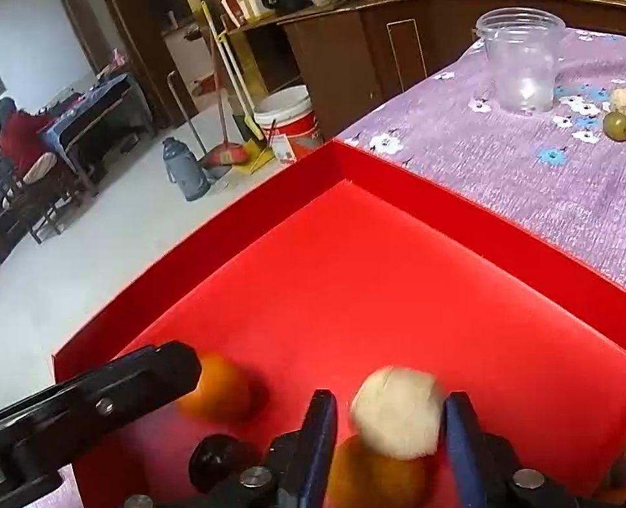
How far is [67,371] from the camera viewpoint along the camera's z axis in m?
0.207

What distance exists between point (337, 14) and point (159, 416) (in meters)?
1.410

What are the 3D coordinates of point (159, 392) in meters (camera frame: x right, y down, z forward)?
(-0.052, 0.043, 0.117)

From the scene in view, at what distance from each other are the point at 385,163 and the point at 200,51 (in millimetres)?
4383

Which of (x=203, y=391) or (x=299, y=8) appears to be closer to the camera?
(x=203, y=391)

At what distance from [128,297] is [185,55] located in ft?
14.296

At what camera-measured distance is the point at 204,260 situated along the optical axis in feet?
0.803

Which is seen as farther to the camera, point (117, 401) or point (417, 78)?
point (417, 78)

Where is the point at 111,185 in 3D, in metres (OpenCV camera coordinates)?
(-1.697, -0.595, 2.976)

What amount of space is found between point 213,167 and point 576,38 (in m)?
2.070

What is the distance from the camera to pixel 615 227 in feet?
0.586

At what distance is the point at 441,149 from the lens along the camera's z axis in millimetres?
281

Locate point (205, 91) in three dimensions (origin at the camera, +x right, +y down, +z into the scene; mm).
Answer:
(-1149, -1664, 3741)

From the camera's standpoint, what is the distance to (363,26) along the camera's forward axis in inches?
47.74

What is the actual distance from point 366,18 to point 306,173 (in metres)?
1.218

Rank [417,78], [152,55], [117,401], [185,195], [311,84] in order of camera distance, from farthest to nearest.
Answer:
[152,55]
[185,195]
[311,84]
[417,78]
[117,401]

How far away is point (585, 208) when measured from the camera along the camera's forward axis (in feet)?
0.639

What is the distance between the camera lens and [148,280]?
0.227 meters

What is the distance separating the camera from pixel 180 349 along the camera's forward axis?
127 mm

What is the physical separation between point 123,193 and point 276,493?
303.5 centimetres

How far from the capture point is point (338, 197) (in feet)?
0.862

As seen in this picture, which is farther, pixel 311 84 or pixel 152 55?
pixel 152 55

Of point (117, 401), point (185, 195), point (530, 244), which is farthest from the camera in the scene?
point (185, 195)
